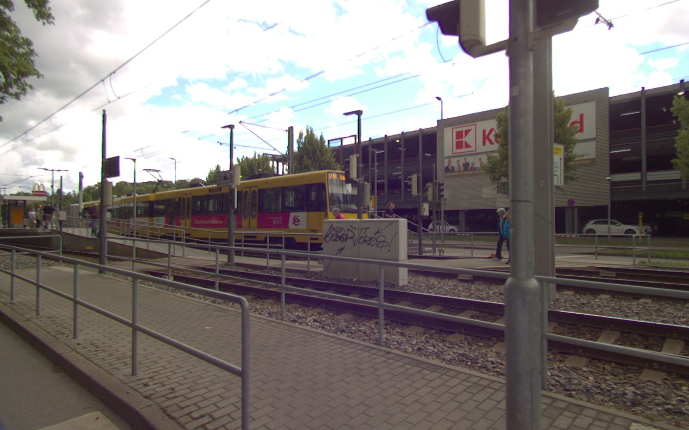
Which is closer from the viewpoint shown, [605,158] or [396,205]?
[605,158]

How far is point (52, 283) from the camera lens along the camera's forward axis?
940 centimetres

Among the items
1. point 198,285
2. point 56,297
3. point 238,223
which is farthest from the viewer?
point 238,223

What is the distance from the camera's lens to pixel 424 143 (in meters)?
50.9

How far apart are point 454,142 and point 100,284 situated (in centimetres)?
3860

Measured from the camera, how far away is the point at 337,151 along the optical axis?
5528 centimetres

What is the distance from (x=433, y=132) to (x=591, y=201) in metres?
16.5

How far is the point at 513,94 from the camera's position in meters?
2.05

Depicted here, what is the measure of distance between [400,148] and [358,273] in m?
45.0

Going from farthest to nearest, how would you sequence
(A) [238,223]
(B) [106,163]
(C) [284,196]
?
1. (A) [238,223]
2. (C) [284,196]
3. (B) [106,163]

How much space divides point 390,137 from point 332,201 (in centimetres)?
3100

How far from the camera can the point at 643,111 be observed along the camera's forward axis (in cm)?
3281

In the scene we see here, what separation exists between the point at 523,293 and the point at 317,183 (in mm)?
11370

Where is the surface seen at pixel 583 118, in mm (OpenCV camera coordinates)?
(19316, -7621, 35309)

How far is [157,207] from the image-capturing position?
3026 centimetres

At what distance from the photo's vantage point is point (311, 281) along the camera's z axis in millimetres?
10321

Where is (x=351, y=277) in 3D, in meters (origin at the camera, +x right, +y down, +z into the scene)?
(0.15, 1.40, 9.95)

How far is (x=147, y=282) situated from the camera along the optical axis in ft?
34.2

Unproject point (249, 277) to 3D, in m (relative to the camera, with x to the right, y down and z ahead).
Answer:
(-2.36, 1.52, 10.80)

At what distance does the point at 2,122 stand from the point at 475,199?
119 feet

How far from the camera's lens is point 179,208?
27.7m

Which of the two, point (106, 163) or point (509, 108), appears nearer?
point (509, 108)

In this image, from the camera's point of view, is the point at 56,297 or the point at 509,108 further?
the point at 56,297
